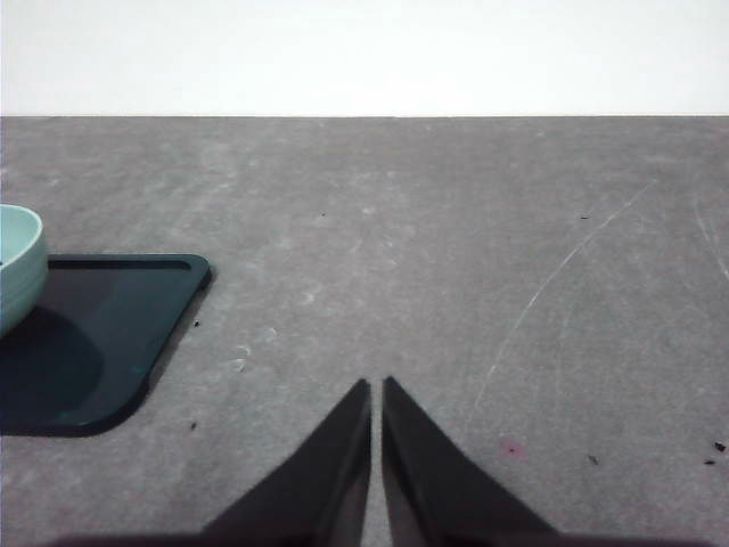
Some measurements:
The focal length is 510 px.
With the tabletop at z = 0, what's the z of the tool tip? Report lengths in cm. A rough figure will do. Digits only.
12
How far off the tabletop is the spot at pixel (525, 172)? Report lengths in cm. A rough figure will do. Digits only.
0
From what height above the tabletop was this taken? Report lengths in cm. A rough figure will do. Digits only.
21
